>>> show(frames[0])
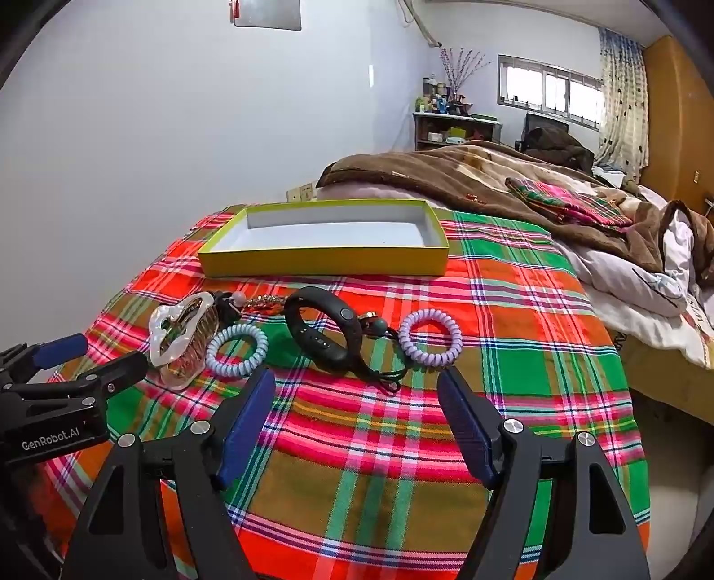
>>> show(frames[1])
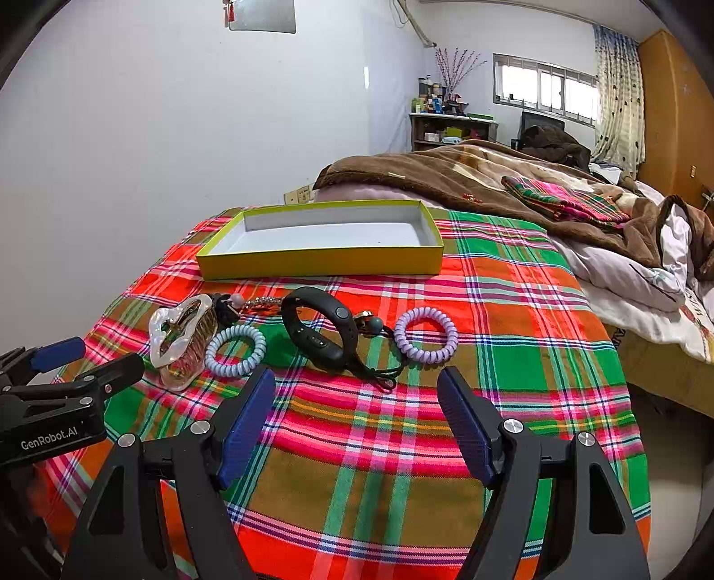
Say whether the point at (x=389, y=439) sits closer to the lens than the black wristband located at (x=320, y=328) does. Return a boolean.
True
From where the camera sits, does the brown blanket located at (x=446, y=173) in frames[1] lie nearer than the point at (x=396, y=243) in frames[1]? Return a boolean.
False
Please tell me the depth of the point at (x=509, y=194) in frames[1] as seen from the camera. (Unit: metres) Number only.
0.659
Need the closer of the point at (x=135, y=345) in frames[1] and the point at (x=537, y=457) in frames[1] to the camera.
point at (x=537, y=457) in frames[1]
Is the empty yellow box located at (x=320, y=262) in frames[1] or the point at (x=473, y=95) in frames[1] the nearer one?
empty yellow box located at (x=320, y=262) in frames[1]
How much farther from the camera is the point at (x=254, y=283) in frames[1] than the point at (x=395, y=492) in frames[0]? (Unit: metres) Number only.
0.173
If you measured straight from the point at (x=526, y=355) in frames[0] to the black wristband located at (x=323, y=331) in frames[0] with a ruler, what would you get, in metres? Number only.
0.168
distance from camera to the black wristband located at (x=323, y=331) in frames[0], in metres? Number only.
0.221
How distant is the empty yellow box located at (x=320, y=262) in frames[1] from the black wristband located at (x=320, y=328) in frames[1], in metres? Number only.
0.084
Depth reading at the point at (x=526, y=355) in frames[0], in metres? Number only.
0.187
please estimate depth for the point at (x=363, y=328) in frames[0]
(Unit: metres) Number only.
0.218
